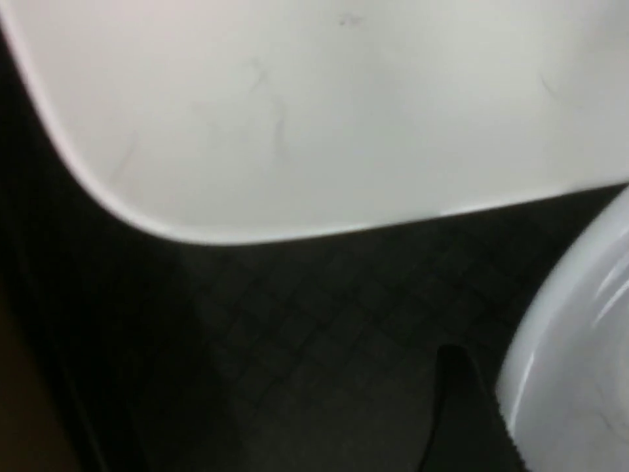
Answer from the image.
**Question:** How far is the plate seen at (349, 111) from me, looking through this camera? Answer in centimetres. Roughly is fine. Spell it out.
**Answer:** thirteen centimetres

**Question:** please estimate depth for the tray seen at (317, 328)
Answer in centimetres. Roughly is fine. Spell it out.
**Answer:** sixteen centimetres

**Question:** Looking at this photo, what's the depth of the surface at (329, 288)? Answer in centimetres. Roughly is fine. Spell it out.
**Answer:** sixteen centimetres

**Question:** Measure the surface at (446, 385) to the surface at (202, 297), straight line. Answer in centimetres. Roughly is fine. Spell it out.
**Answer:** eight centimetres

